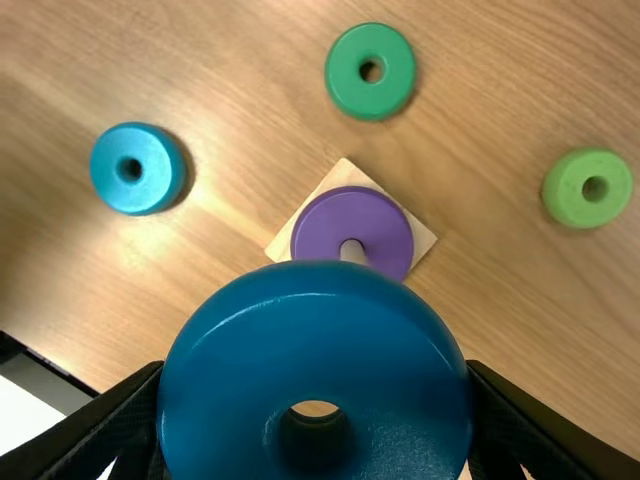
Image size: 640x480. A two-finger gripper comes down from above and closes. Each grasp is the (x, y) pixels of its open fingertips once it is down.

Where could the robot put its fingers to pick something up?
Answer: [[567, 240], [588, 131]]

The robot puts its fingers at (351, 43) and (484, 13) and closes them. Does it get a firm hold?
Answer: No

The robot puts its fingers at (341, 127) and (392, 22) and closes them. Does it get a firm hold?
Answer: Yes

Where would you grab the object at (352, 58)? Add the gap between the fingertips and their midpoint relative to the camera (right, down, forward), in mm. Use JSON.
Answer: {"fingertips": [[313, 49], [422, 103]], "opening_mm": 80, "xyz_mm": [36, -109, 254]}

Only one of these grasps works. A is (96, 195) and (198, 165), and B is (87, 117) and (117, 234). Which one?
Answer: A

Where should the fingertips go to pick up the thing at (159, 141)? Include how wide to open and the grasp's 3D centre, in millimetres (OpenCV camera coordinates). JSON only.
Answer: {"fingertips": [[138, 107], [148, 229]], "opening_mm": 84, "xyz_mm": [-119, -50, 269]}

